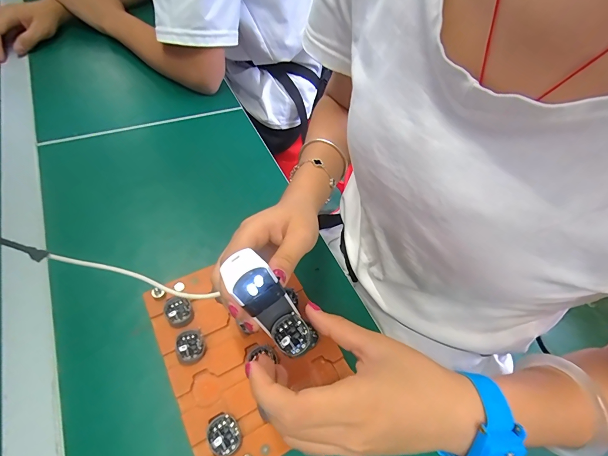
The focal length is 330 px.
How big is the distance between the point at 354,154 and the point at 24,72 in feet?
2.06

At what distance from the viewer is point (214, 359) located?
0.31 metres

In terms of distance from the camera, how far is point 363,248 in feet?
1.11

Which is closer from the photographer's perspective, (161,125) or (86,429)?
(86,429)

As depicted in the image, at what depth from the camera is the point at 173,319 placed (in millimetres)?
314

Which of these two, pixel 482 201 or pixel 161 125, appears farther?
pixel 161 125

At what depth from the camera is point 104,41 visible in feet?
2.06

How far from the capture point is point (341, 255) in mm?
401

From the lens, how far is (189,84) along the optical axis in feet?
1.86

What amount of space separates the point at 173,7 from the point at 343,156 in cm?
33.0

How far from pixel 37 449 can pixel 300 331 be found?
23.3cm

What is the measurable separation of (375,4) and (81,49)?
2.049 ft

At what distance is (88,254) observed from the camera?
0.36m

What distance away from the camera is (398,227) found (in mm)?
257

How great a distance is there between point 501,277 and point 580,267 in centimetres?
3.8

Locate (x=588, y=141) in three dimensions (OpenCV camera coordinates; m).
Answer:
(0.131, -0.040, 0.151)

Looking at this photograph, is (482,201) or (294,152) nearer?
(482,201)

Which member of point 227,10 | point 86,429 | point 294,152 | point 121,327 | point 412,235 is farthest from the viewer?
point 294,152

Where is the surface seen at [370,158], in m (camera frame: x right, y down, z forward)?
(0.051, -0.053, 0.251)

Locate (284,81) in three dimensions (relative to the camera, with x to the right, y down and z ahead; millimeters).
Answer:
(-44, -319, 716)

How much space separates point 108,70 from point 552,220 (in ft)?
2.29

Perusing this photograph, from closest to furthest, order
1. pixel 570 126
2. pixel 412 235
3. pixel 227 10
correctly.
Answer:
pixel 570 126
pixel 412 235
pixel 227 10

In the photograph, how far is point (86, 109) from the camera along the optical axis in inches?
20.82
